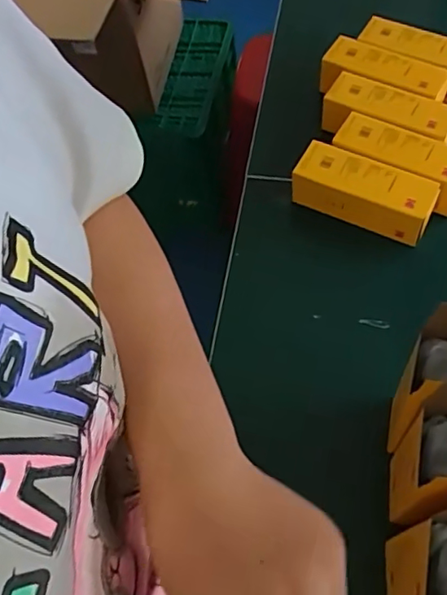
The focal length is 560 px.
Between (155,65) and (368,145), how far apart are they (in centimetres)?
97.6

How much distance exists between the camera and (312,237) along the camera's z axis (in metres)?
0.905

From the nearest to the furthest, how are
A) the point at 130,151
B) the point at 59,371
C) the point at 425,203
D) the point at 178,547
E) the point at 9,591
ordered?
the point at 9,591 < the point at 59,371 < the point at 178,547 < the point at 130,151 < the point at 425,203

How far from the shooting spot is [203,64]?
153.2 centimetres

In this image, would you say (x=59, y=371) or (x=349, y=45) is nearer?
(x=59, y=371)

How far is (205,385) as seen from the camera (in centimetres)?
31.3

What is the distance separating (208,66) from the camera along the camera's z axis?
4.998ft

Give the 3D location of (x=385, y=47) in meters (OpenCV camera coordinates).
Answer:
(0.240, -0.370, 0.803)

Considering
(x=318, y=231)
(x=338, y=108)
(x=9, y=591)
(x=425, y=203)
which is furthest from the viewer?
(x=318, y=231)

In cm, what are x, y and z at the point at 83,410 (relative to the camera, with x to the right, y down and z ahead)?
(-4.8, 3.9, 19.8)

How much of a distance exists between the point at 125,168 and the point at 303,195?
41.8 centimetres

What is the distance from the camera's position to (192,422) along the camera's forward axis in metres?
0.290

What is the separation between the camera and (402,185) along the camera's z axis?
26.80 inches

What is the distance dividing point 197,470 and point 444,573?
0.734 ft

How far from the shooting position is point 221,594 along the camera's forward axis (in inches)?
9.09

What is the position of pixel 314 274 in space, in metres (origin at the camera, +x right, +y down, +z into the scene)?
(0.157, -0.040, 0.945)

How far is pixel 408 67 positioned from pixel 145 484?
73.0 centimetres

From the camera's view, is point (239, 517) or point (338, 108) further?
point (338, 108)

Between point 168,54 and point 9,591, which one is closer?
point 9,591

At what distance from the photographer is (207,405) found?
0.303 meters

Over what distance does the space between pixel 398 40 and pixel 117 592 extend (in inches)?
31.52

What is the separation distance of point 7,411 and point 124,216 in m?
0.214

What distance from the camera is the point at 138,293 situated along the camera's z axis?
0.341 metres
